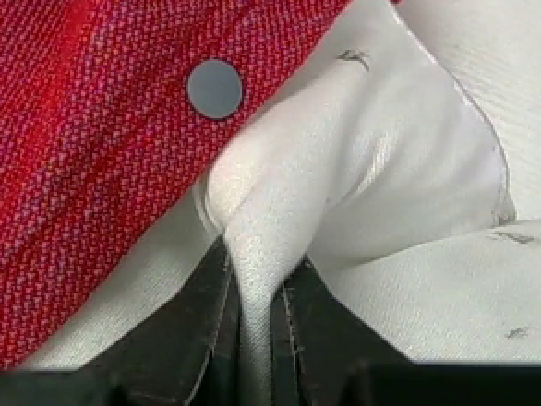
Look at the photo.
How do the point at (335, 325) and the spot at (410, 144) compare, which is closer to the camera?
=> the point at (335, 325)
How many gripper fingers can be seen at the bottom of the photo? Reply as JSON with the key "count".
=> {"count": 2}
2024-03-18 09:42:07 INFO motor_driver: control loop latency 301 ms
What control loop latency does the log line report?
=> The log line reports a control loop latency of 301 ms.
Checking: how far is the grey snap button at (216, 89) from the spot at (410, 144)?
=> 4.4 cm
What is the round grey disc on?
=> The round grey disc is on the red woven fabric.
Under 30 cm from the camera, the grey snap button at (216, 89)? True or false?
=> true
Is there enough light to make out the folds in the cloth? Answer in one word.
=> Yes
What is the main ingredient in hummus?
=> Chickpeas
